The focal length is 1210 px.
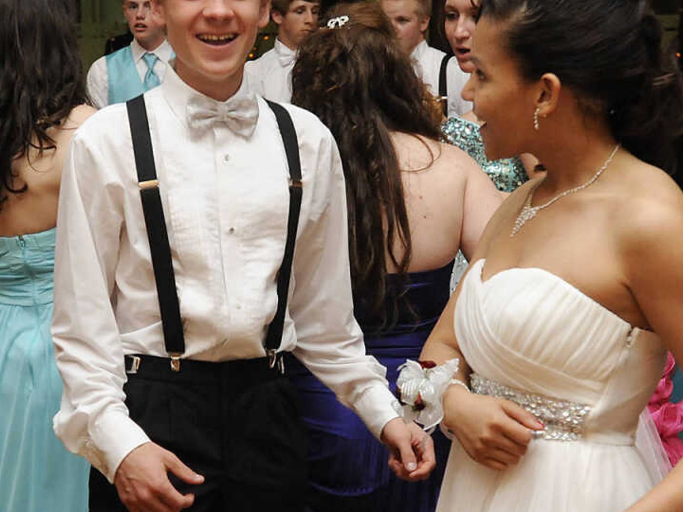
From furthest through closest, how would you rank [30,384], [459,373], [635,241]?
[30,384], [459,373], [635,241]

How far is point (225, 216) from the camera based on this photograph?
193cm

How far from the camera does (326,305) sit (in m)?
2.09

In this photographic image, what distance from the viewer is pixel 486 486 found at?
5.59 feet

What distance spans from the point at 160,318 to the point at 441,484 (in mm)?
836

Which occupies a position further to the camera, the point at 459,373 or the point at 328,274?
the point at 328,274

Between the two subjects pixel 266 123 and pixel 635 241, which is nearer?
pixel 635 241

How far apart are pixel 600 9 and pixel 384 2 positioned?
2692mm

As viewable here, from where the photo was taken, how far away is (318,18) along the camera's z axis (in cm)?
535

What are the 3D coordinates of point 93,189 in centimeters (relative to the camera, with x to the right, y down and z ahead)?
(-39, -10, 188)

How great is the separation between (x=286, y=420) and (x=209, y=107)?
0.53 meters

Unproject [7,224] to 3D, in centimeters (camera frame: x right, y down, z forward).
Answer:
(-72, -7, 254)

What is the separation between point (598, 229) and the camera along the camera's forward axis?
1.56m

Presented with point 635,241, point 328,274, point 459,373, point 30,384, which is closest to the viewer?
point 635,241

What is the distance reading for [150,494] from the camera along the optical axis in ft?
5.71

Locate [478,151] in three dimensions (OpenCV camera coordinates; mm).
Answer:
(386, -296, 3480)

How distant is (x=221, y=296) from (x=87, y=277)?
21cm

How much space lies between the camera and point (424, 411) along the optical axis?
178cm

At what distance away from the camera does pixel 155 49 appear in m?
5.21

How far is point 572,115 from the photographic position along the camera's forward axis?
63.8 inches

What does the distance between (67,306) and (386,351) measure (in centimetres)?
102

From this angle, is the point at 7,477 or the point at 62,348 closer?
the point at 62,348

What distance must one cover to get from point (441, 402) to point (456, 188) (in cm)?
104
